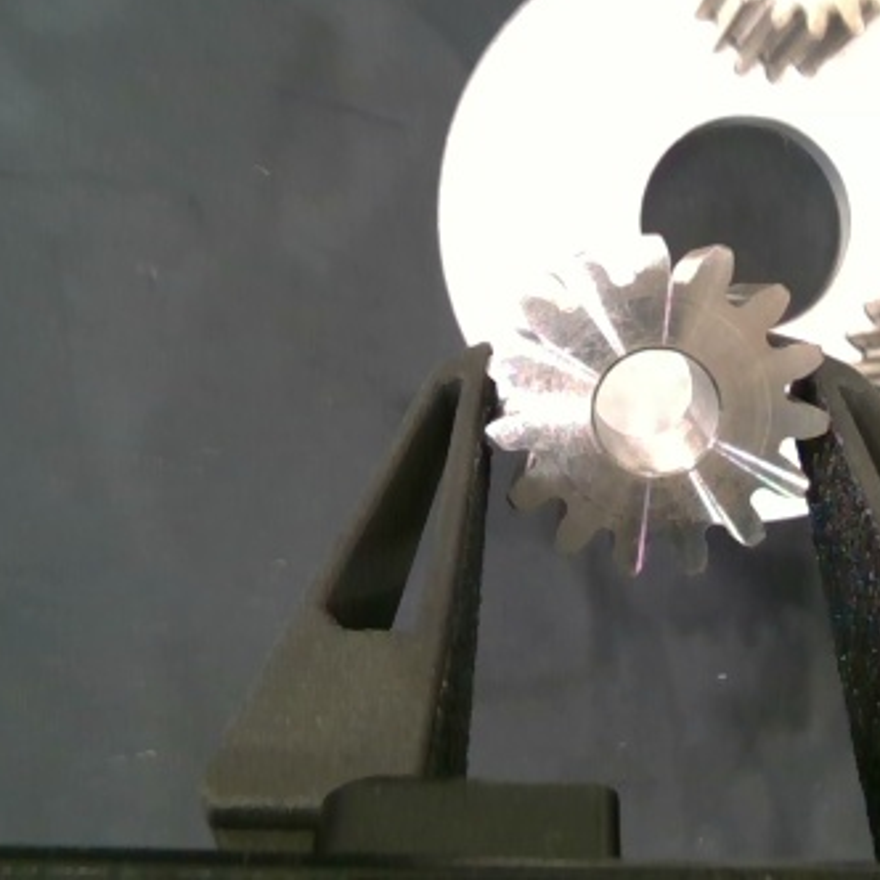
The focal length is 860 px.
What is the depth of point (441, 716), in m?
0.070
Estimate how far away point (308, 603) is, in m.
0.078
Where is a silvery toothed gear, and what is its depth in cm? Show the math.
Location: (642, 375)
Opposite edges: (649, 237), (662, 541)
Size in pixels = √((662 − 649)² + (541 − 237)²) = 304 px
Real size ≈ 3.8 cm
Depth = focal length × real size / size in pixels = 860 × 3.8 / 304 = 10.8 cm
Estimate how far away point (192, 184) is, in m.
0.193
